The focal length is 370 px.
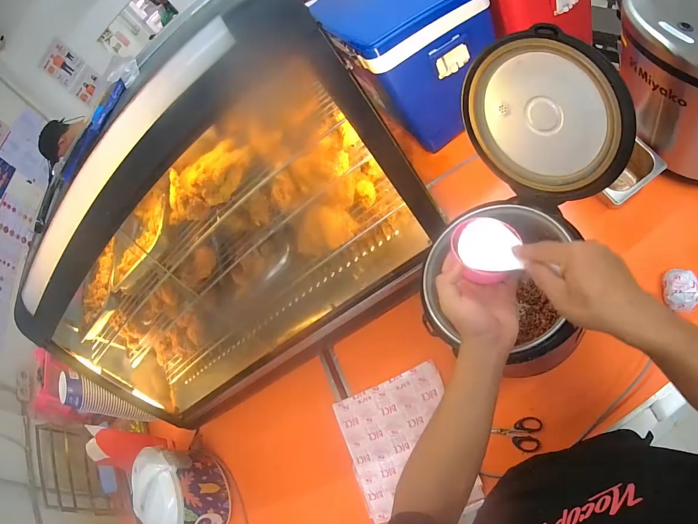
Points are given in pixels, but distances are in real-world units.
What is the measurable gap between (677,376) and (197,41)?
0.670 meters

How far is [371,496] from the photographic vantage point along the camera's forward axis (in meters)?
0.653

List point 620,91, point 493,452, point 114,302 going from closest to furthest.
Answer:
point 620,91, point 493,452, point 114,302

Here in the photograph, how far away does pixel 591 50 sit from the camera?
1.055 ft

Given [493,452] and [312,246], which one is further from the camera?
[312,246]

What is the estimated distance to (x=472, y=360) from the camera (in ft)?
1.249

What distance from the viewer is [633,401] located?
18.32 inches

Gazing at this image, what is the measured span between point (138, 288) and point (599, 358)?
90.2 centimetres

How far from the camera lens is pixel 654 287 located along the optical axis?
1.992 ft

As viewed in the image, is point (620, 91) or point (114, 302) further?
point (114, 302)

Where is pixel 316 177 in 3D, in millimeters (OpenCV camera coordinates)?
(-60, -147, 636)

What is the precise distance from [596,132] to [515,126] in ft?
0.429

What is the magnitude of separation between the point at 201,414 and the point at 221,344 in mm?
208

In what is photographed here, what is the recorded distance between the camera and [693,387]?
21.3 cm

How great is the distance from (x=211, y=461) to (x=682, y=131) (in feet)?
4.582

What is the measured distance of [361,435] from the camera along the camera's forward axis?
71.8cm

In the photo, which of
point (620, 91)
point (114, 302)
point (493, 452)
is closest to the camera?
point (620, 91)

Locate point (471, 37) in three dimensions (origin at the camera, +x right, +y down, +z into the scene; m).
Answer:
(0.235, -0.490, 0.648)

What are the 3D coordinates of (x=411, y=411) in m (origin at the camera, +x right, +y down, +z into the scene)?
(0.117, 0.302, 0.690)

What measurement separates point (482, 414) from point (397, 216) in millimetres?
463

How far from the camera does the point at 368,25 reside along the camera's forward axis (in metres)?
0.675

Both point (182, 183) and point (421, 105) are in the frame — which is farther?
point (421, 105)

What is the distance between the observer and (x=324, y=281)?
2.507 ft
